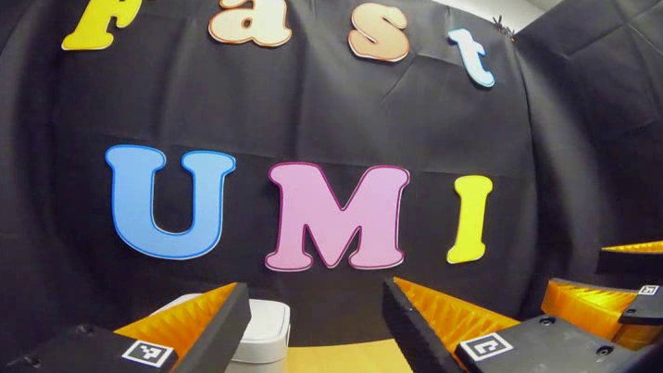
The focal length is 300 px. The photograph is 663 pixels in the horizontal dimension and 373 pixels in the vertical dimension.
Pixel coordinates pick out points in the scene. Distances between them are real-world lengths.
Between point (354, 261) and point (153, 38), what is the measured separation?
2.894 ft

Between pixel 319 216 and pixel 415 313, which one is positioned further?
pixel 319 216

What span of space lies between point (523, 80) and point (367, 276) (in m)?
1.017

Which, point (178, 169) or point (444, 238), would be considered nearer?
point (178, 169)

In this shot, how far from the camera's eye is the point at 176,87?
638mm

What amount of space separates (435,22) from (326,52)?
480mm

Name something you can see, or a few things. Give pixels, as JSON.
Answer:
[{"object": "small white garbage bin", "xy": [261, 365]}]

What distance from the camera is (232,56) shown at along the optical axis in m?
0.684

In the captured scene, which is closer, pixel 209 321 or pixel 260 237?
pixel 209 321

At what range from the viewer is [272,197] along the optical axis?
0.701m

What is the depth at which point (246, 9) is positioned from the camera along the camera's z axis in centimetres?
70.2

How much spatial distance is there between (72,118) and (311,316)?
882 mm

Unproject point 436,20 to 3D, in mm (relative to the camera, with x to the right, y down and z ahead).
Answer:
(401, -665, 871)

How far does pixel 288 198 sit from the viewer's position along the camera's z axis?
702mm

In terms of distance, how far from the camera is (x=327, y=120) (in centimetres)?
73.3

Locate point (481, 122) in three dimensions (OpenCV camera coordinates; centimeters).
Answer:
(48.8, -21.5, 85.0)

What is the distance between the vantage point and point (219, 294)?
137 mm

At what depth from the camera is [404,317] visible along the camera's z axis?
117mm
